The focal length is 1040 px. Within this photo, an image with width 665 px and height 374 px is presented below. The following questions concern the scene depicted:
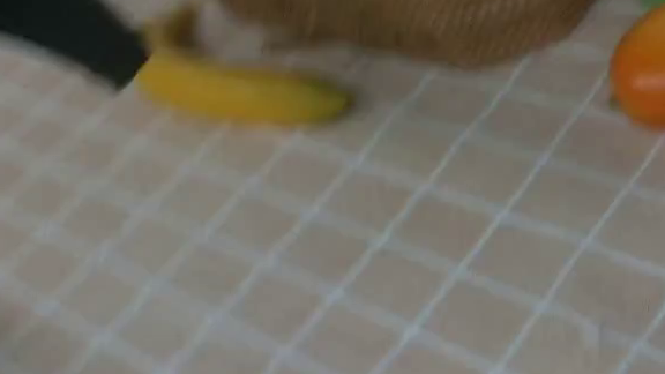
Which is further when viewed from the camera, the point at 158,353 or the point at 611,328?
the point at 158,353

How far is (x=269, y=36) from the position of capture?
679 millimetres

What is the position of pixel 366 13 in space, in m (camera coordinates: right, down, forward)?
(0.020, -0.100, 0.604)

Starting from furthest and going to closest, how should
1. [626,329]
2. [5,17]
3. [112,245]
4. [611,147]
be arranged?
1. [112,245]
2. [611,147]
3. [626,329]
4. [5,17]

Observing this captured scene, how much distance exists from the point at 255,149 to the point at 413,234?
128mm

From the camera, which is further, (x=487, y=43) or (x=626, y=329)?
(x=487, y=43)

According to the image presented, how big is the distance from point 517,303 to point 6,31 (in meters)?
0.25

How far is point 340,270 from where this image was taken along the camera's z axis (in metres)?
0.53

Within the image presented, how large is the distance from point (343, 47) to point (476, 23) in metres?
0.11

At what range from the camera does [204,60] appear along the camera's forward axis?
632 millimetres

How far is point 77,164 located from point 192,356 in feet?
0.61

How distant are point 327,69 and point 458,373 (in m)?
0.24

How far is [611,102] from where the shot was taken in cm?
54.1

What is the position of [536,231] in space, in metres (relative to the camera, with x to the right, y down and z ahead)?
(0.099, 0.022, 0.501)

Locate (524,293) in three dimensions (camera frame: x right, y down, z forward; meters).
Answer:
(0.089, 0.050, 0.480)

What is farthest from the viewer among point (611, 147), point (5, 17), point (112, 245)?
point (112, 245)

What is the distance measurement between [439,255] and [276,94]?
148 millimetres

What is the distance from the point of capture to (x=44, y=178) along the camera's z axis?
0.66 metres

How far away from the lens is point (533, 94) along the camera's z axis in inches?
22.21

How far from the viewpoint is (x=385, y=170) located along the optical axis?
1.849 ft

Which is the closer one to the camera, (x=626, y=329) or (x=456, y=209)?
(x=626, y=329)

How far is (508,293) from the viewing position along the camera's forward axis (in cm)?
48.3

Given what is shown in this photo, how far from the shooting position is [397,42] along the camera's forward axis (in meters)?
0.61
